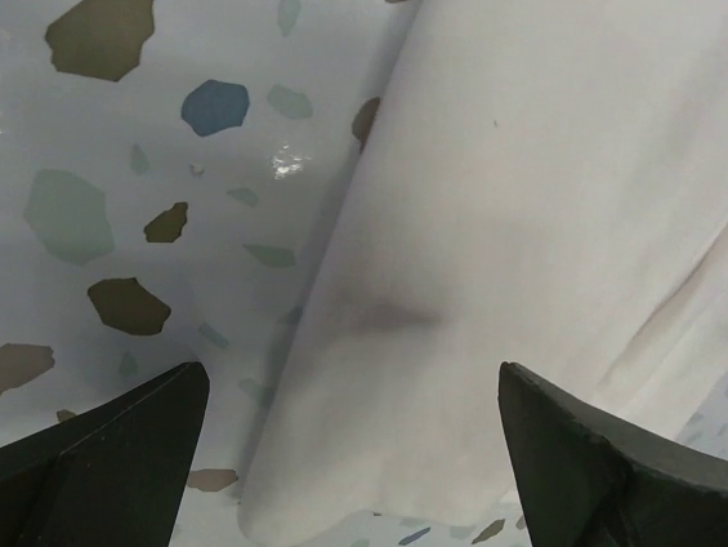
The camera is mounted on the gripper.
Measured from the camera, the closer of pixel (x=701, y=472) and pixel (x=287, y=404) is pixel (x=701, y=472).
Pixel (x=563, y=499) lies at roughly 9.5 centimetres from the camera.
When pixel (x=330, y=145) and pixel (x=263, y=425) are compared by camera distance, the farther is pixel (x=263, y=425).
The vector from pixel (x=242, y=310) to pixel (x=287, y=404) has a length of 4.1 centimetres.
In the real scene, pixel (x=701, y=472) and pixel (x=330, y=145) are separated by 10.4 centimetres, point to point.
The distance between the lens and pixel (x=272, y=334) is 15.2 centimetres.
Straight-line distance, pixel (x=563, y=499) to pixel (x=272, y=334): 9.2 centimetres.
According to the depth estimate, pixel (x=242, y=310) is 14.5 centimetres from the camera.
